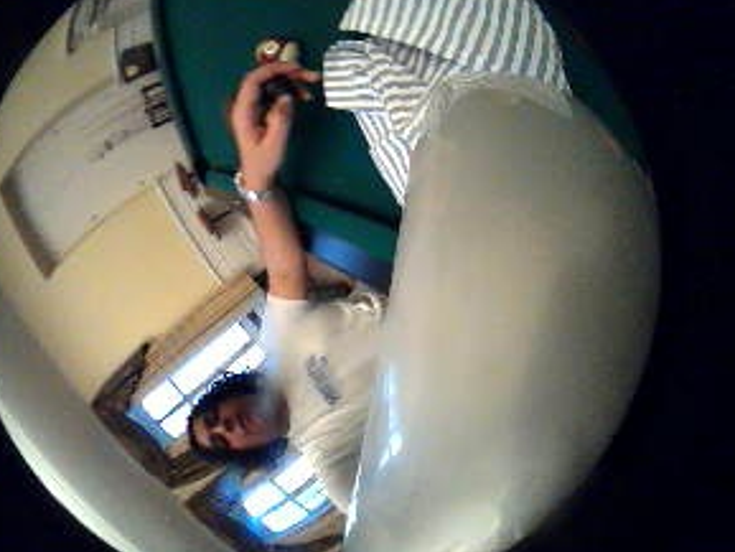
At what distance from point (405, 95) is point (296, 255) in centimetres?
34.2

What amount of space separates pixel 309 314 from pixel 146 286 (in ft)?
7.41

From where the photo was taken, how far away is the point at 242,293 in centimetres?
192.2

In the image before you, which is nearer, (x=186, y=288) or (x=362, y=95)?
(x=362, y=95)

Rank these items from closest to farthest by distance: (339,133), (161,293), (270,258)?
(339,133), (270,258), (161,293)

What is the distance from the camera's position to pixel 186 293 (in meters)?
1.60

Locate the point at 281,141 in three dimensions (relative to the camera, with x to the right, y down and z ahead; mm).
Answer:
(-87, -146, 168)

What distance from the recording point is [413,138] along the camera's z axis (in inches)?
5.47

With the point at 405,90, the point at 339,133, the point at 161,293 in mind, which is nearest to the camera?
the point at 405,90

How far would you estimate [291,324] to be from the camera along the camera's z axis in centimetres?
48.6

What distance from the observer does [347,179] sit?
0.26 m

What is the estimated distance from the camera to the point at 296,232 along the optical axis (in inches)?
13.95

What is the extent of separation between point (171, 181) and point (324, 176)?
239.3 cm

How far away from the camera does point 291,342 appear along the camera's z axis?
0.48 m

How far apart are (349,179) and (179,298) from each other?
242.6 cm

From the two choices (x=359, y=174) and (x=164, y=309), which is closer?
(x=359, y=174)

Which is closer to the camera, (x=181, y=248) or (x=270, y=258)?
(x=270, y=258)

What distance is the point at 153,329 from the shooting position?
130.4 centimetres

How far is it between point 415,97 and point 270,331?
556mm

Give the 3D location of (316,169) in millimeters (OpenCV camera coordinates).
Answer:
(-75, -169, 276)

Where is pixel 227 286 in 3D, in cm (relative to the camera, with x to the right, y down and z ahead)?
(-156.6, 14.6, 187.3)

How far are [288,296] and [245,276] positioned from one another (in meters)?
1.99

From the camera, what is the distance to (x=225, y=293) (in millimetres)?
1819
